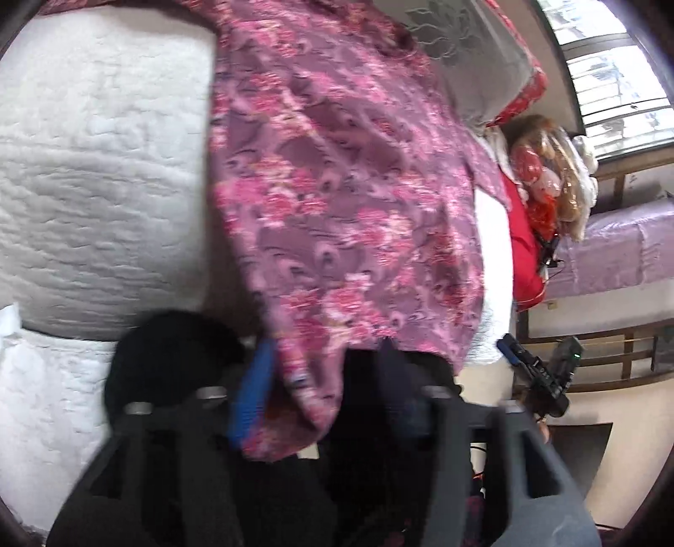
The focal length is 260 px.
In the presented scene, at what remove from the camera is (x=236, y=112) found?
140 millimetres

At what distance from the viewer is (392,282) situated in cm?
21.8

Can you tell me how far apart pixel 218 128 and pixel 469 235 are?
1.103 ft

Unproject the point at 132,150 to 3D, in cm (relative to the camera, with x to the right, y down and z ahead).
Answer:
(-11.8, -7.7, 11.2)

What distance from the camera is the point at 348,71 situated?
0.22 metres

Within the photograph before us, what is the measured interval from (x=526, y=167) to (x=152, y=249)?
116.4 centimetres

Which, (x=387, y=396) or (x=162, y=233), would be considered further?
(x=162, y=233)

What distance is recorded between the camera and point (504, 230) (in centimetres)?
50.0

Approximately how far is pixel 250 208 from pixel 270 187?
0.02 metres

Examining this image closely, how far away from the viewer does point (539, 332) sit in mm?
1738

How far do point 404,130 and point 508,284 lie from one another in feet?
1.48

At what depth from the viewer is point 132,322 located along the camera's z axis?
150 mm

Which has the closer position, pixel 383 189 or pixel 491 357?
pixel 383 189

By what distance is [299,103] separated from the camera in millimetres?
172

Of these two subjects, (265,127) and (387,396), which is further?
(265,127)

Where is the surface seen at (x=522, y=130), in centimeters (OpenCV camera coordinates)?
(94.7, -69.9, 82.3)

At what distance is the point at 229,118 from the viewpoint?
0.14 meters
